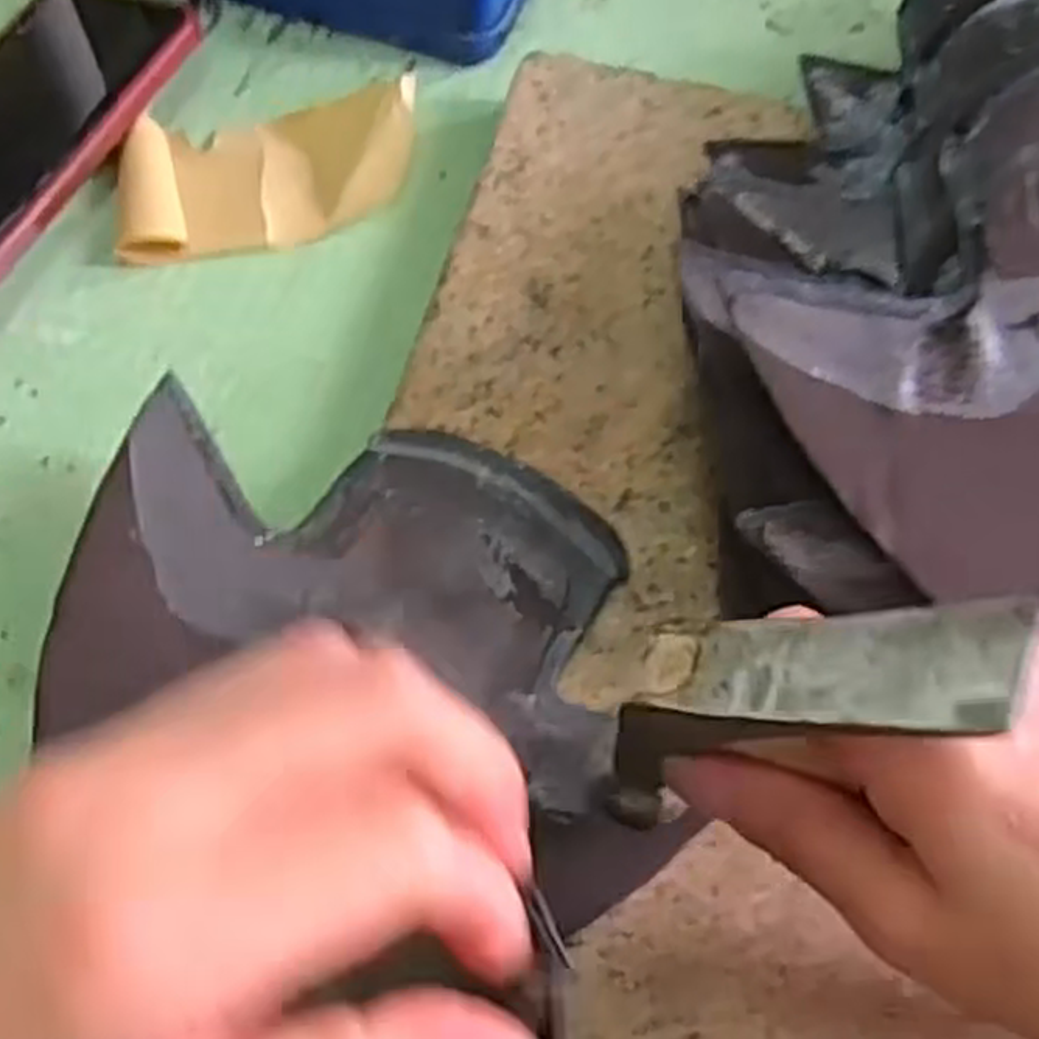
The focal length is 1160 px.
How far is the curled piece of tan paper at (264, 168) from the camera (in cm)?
41.3
